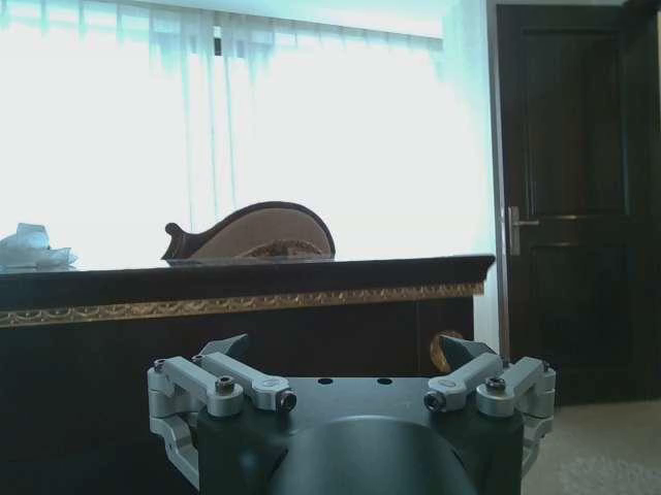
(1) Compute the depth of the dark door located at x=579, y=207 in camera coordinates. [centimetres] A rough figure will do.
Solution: Approximately 179 cm
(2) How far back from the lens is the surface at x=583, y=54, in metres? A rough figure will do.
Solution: Approximately 1.81 m
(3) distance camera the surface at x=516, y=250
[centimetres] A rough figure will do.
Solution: Approximately 178 cm
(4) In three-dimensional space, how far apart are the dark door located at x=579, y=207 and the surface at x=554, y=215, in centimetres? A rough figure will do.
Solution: Approximately 12 cm
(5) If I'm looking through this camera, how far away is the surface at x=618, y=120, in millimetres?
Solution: Approximately 1792 mm
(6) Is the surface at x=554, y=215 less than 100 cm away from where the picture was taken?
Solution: No
